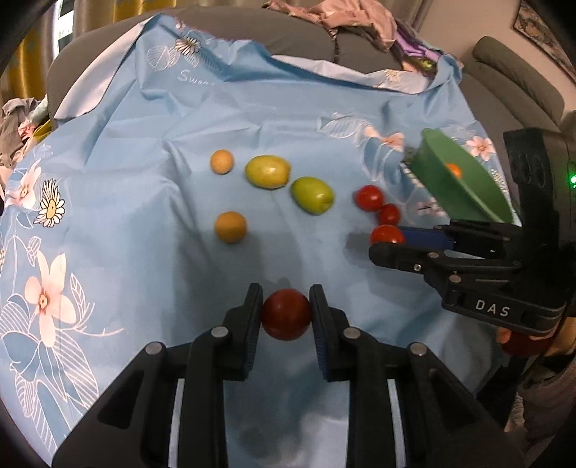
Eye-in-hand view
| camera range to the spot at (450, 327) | 15.3 cm |
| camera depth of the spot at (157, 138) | 18.7 cm |
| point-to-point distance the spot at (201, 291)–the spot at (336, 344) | 10.1 cm |
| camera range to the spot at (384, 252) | 13.7 cm |
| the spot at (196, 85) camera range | 33.7 cm |
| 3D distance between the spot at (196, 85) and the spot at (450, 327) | 54.2 cm |
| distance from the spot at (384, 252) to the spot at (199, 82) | 47.9 cm |
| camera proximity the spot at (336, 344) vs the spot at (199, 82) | The spot at (336, 344) |
